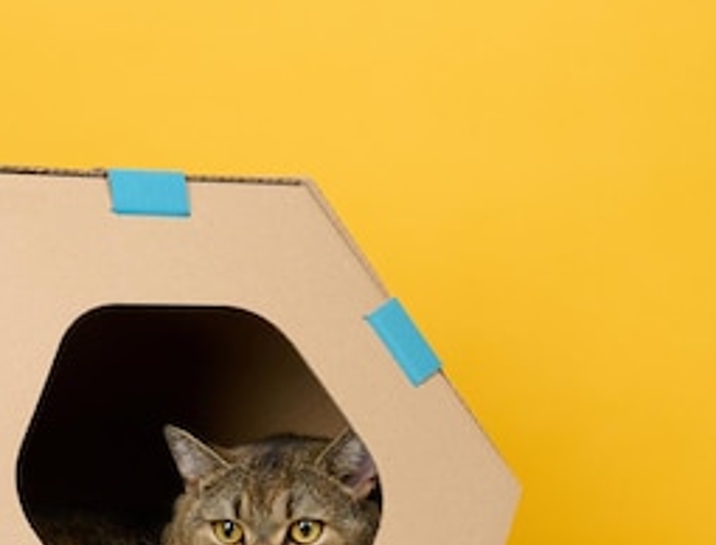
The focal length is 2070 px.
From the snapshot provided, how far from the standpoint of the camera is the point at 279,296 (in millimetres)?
1334

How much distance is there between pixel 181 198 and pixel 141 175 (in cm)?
3

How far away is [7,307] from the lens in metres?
1.28

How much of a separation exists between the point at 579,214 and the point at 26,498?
0.51m

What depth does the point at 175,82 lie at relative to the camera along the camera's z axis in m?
1.74

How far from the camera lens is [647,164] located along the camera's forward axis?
5.73 feet

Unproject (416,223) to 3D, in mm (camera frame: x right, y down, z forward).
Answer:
(50, -41, 1743)

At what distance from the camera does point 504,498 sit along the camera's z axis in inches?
54.3

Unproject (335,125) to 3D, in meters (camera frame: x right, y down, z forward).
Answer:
(-0.02, -0.12, 1.74)

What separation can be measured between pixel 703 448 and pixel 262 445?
41 centimetres

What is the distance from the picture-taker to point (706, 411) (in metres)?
1.75

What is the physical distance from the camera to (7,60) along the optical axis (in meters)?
1.73

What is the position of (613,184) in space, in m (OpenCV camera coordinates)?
(0.22, -0.07, 1.75)

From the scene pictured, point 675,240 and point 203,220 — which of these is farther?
point 675,240

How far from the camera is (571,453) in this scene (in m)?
1.75

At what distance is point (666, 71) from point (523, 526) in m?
0.40

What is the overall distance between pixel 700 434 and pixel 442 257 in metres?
0.27

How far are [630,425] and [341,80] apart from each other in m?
0.38

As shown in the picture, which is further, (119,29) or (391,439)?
(119,29)

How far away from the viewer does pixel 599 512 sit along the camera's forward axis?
1.75 m
